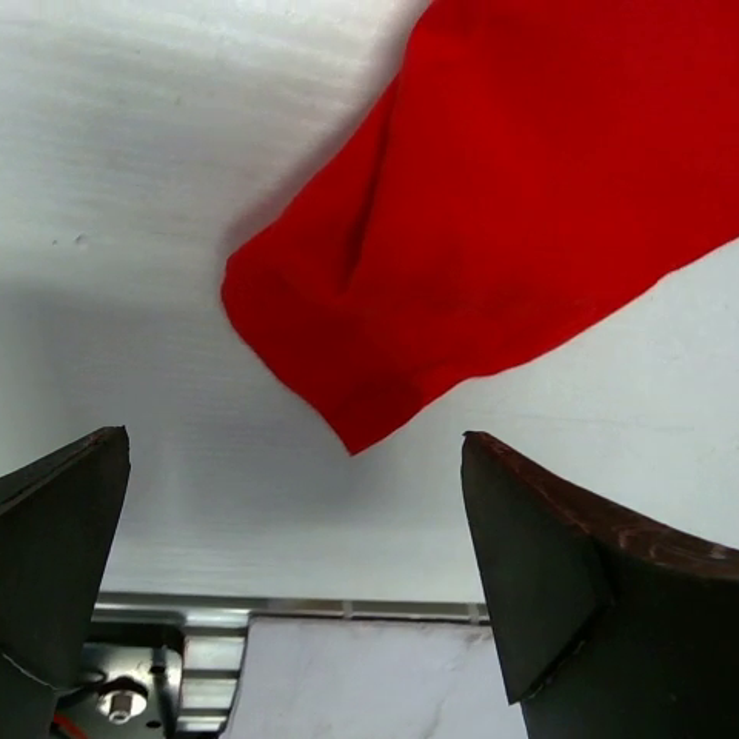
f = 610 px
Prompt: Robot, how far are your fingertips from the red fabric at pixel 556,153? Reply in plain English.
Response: The Euclidean distance from the gripper fingertips to the red fabric at pixel 556,153 is 0.096 metres.

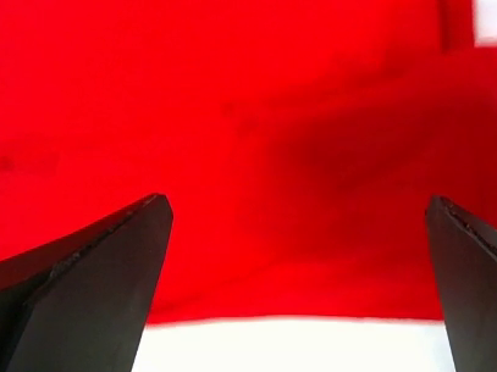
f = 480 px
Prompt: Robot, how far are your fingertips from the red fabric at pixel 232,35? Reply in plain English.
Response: The Euclidean distance from the gripper fingertips to the red fabric at pixel 232,35 is 0.099 metres.

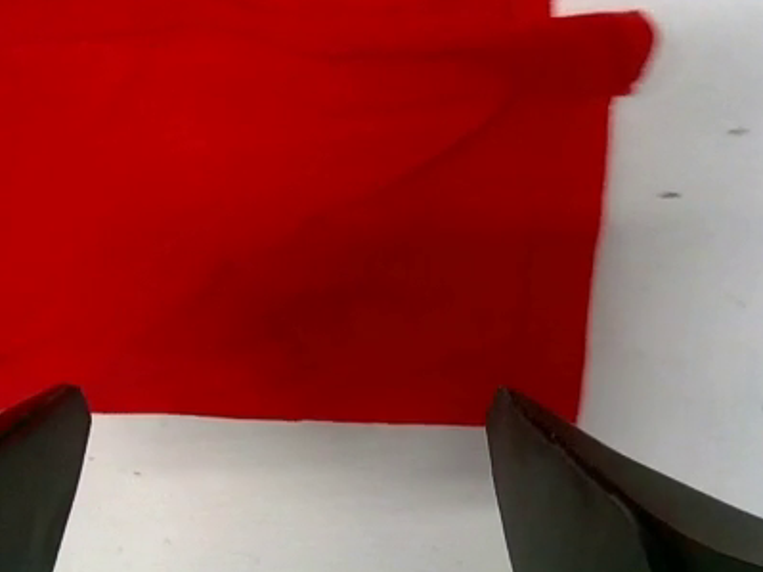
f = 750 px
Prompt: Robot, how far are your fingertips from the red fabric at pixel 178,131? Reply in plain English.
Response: The Euclidean distance from the gripper fingertips to the red fabric at pixel 178,131 is 0.095 metres.

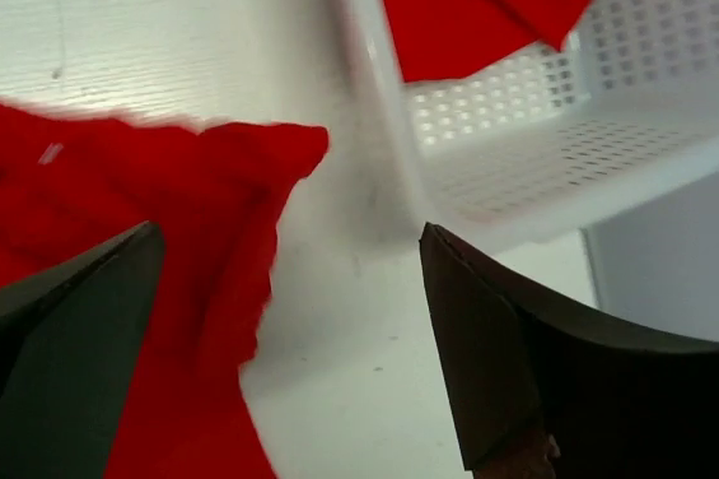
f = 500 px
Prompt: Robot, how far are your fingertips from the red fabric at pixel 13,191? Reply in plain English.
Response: The Euclidean distance from the gripper fingertips to the red fabric at pixel 13,191 is 0.169 metres.

